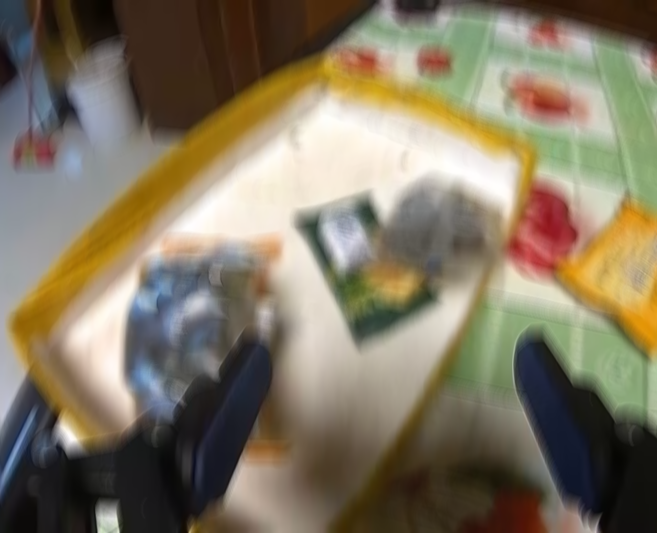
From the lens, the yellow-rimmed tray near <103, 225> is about 215 mm away.
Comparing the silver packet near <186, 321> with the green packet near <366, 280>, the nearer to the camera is the silver packet.
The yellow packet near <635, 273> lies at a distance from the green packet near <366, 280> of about 161 mm.
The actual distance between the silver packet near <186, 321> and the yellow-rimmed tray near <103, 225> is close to 91 mm.
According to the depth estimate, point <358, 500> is 148 mm from the camera.
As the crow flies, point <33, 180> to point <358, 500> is 2081 mm.
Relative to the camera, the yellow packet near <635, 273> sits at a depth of 204 mm.
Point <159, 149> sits 1621 mm from the camera.
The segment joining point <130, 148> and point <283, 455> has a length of 1787 mm.
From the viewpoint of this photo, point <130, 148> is 1650 mm away.
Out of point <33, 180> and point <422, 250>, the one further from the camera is point <33, 180>.
